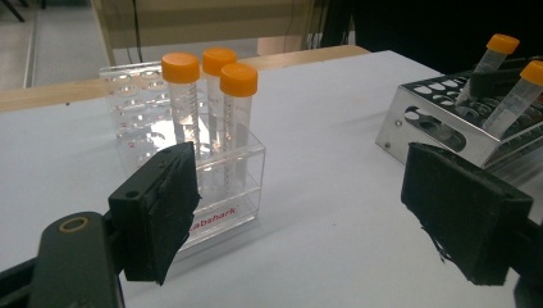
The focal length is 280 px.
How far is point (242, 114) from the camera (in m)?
0.164
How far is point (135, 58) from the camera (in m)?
1.395
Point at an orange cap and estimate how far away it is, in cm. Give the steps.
Location: (179, 62)
Edge pixels: (162, 68), (199, 68)
Apparent size = 199 - 162 = 37 px
Physical size ≈ 2.0 cm
Depth = focal length · physical size / apparent size = 280 · 2.0 / 37 = 15.1 cm
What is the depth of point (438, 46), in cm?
105.2
